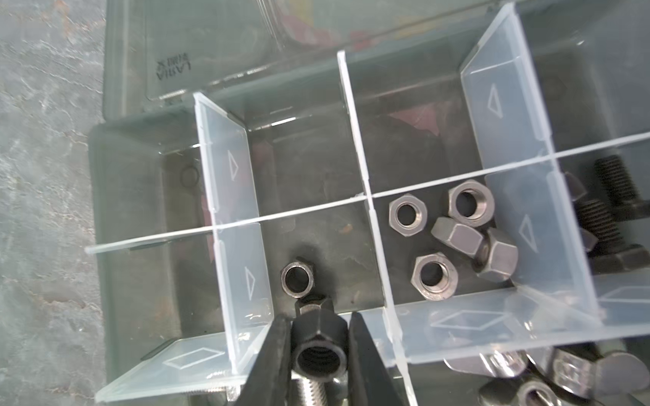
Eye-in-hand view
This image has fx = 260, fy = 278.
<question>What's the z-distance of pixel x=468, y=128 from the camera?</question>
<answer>157 millimeters</answer>
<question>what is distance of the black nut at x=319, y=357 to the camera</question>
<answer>90 millimeters</answer>
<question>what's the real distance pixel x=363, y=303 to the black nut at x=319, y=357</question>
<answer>79 millimeters</answer>
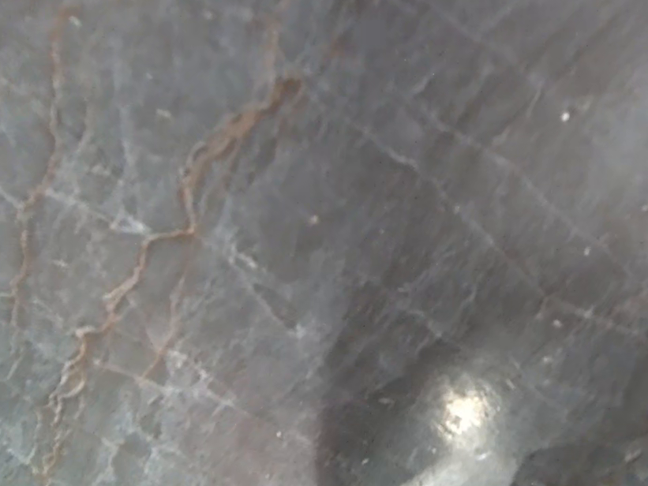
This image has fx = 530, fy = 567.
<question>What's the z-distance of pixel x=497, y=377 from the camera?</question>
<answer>82 millimeters</answer>
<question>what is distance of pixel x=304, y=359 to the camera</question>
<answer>96 millimeters</answer>
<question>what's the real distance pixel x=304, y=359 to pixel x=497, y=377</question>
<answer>34 millimeters</answer>
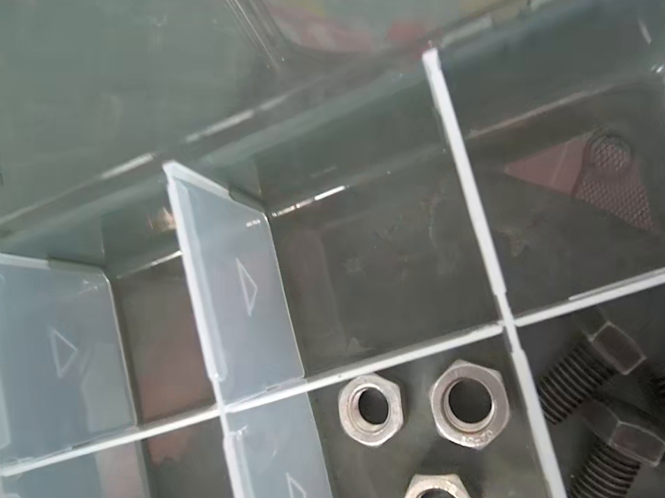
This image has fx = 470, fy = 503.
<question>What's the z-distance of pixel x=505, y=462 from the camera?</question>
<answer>139 millimeters</answer>
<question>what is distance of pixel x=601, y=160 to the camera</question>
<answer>143 millimeters</answer>
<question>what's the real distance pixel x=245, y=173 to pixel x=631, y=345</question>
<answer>119 millimeters</answer>
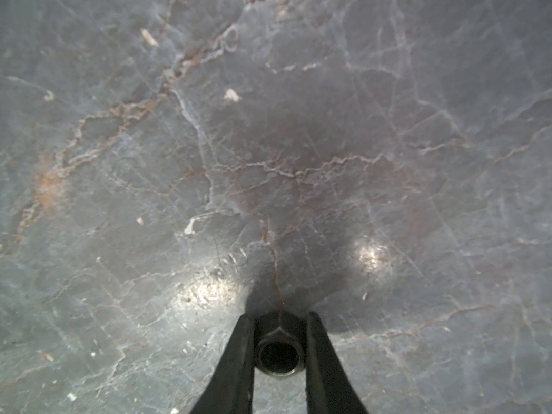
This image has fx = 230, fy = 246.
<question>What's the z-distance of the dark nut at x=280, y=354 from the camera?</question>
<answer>87 millimeters</answer>
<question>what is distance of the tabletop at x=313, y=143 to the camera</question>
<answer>77 millimeters</answer>
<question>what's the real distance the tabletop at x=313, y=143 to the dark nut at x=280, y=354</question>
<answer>72 millimeters</answer>
